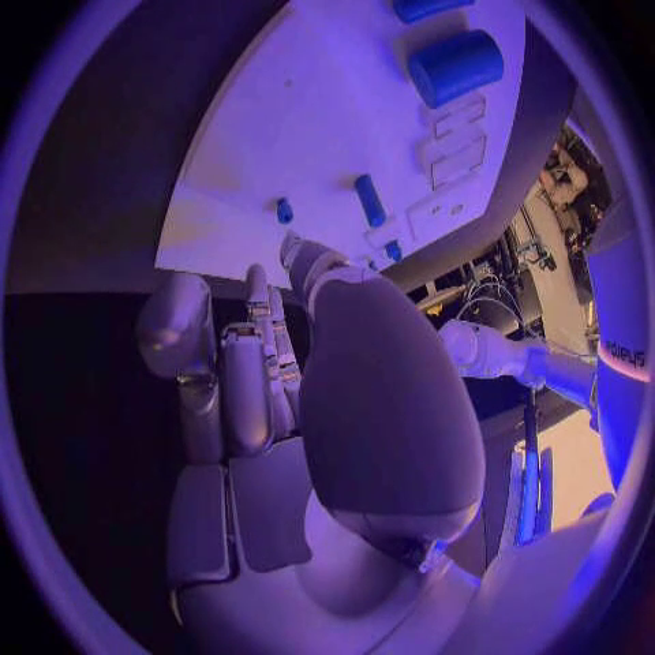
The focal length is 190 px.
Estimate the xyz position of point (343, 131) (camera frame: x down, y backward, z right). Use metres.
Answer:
(-0.118, -0.110, 0.015)

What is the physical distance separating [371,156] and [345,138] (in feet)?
0.107

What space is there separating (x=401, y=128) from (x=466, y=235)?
0.367 meters

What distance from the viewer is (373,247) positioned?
29.0cm

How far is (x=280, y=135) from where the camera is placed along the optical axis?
3.96 inches

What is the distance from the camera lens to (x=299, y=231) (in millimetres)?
203

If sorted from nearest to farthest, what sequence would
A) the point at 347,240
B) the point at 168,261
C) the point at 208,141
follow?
the point at 208,141, the point at 168,261, the point at 347,240

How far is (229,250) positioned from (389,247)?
23.4cm

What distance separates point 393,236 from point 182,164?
281mm

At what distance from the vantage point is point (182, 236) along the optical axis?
0.138m

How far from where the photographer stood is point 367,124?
0.108 m

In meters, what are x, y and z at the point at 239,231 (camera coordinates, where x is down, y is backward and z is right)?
(-0.078, -0.169, -0.087)

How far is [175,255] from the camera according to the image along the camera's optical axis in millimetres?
152

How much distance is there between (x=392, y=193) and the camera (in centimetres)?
18.4

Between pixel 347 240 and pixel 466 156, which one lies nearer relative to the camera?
pixel 466 156

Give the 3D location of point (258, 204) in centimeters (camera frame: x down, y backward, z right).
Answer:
(-8.9, -14.8, -5.9)

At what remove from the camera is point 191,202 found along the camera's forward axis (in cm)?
11.4

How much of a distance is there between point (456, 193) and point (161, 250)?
0.367m

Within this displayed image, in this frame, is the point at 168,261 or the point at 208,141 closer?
the point at 208,141

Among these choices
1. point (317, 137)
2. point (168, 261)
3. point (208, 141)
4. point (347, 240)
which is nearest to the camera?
point (208, 141)

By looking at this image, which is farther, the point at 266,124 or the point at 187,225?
the point at 187,225

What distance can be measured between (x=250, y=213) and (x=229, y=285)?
140mm

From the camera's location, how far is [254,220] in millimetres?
164
